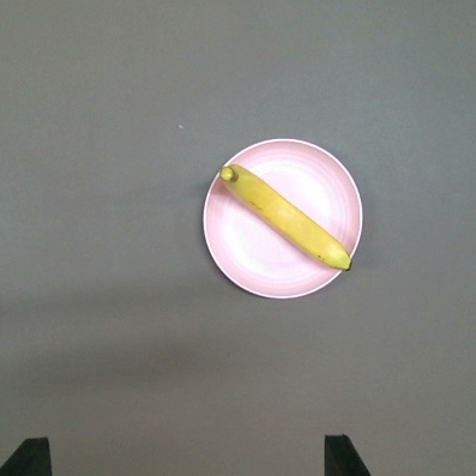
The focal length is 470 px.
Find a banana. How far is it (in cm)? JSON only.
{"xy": [252, 190], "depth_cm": 54.5}
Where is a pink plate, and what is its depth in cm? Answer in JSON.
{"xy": [254, 255], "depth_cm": 60.1}
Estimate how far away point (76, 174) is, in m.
0.60
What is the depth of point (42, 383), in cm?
63.6
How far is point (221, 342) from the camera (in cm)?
62.4
